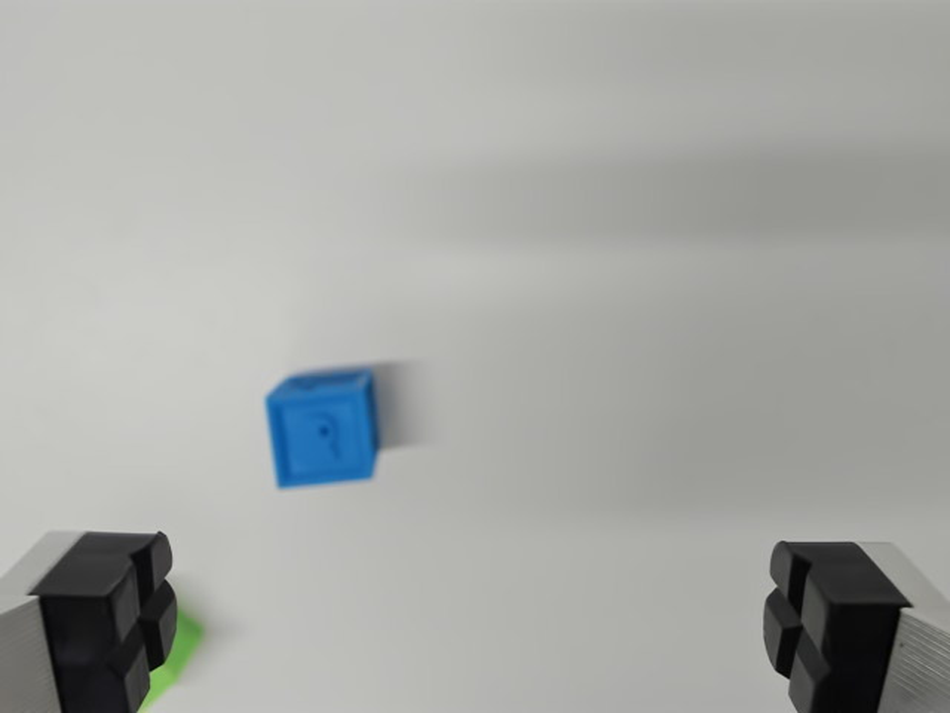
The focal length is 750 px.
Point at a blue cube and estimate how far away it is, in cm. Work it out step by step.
Location: (321, 415)
Opposite edges: (318, 374), (328, 482)
Span in pixels = √((328 − 318)² + (482 − 374)²) = 108 px
True span ≈ 6.4 cm
Distance from the camera = focal length × true span / span in pixels = 750 × 6.4 / 108 = 44.4 cm
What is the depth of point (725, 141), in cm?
44.6
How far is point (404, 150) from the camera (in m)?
0.436
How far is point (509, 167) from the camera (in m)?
0.441
